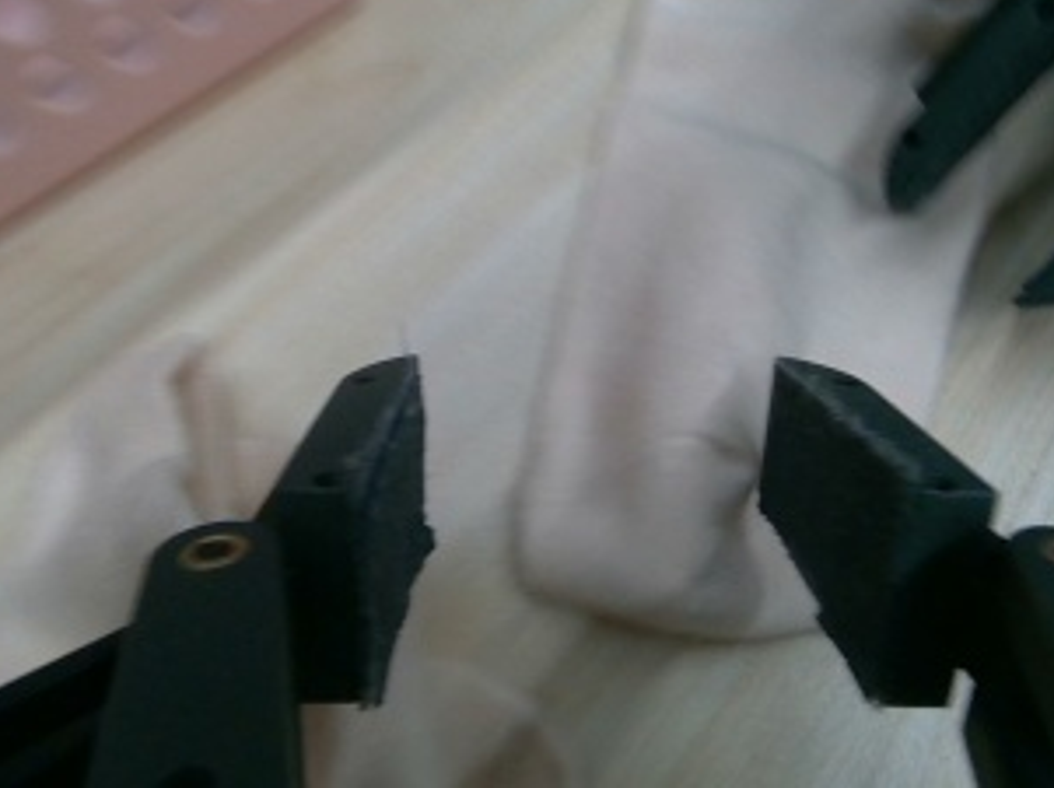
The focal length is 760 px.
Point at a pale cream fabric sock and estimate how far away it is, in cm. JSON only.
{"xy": [747, 260], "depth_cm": 15.2}
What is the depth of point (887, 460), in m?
0.073
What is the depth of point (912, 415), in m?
0.137
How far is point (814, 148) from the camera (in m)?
0.165
